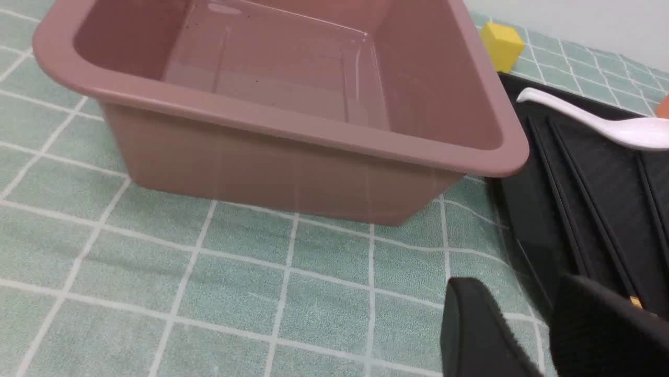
1. What depth does the camera see the spot at pixel column 372, row 184 at? Round it.
0.24 m.
2. dist the spot at pixel column 173, row 19 to the spot at pixel column 443, row 224? Round it.
0.24 m.
3. What depth does the camera see the spot at pixel column 476, row 290 at? Round it.
0.11 m.
4. Depth of the spot at pixel column 443, row 224 minus depth of the spot at pixel column 217, row 330? Round it.
0.09 m.
5. For this image, determine the depth of the spot at pixel column 437, row 222. Round it.
0.31 m.
6. I need to know which of the spot at pixel column 173, row 19 and the spot at pixel column 116, row 268 is farther from the camera.
The spot at pixel column 173, row 19.
7. Please compute the straight-line distance between the spot at pixel column 372, row 184 and the spot at pixel column 476, row 290. Round it.
0.14 m.
8. Tell me the distance between the spot at pixel column 437, row 222 and the spot at pixel column 116, row 268. Round it.
0.19 m.
